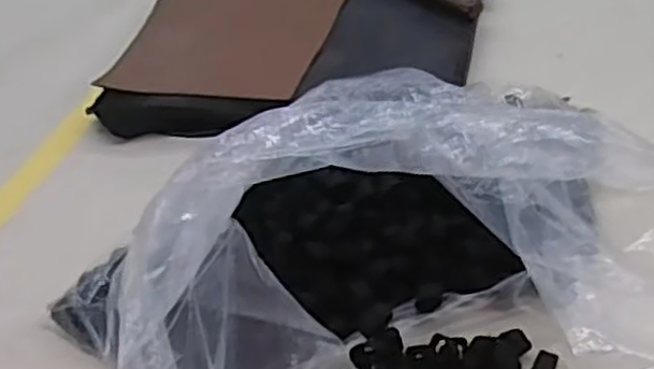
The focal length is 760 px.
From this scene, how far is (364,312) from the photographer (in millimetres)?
381

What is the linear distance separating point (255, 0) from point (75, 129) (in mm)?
191

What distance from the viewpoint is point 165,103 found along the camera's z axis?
548 mm

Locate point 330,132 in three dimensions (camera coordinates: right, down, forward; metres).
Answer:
(0.001, -0.019, 0.280)

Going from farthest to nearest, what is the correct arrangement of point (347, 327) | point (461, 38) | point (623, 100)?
point (461, 38)
point (623, 100)
point (347, 327)

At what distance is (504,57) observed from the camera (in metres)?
0.582

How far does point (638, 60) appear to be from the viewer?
1.798 feet

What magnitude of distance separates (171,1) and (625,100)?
387mm

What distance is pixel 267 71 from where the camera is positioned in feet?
1.916

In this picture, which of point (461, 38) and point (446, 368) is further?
point (461, 38)

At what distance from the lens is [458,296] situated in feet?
1.279

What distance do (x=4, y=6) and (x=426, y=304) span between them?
52.0cm

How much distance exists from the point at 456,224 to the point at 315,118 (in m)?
0.150

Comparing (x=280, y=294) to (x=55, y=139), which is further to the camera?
(x=55, y=139)

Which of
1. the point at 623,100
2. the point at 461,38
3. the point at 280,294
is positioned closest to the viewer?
the point at 280,294

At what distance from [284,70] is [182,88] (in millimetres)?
77

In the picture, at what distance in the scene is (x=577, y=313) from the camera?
35.7cm

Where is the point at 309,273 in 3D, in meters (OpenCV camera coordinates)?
(-0.009, 0.047, 0.403)

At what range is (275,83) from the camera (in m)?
0.570

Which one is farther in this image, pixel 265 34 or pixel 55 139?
pixel 265 34

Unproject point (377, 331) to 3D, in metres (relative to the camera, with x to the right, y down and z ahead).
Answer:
(0.025, 0.072, 0.375)

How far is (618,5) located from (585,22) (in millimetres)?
35

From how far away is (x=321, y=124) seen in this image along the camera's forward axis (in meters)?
0.280
